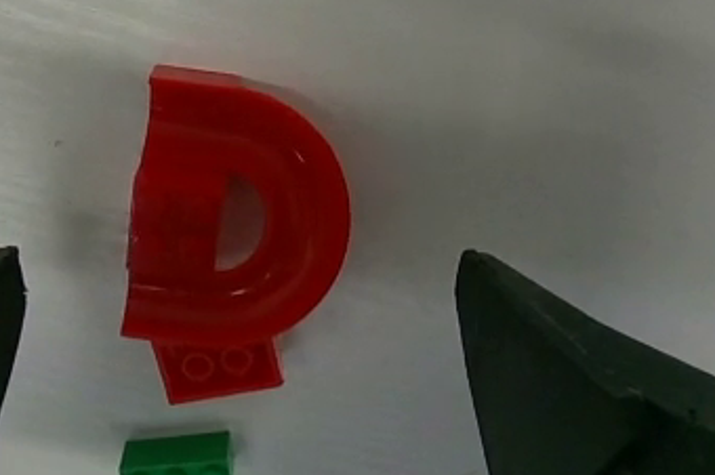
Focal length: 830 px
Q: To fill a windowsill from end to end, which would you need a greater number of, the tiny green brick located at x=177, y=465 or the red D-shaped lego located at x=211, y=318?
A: The tiny green brick
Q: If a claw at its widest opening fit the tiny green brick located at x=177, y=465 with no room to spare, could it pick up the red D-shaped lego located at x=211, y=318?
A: No
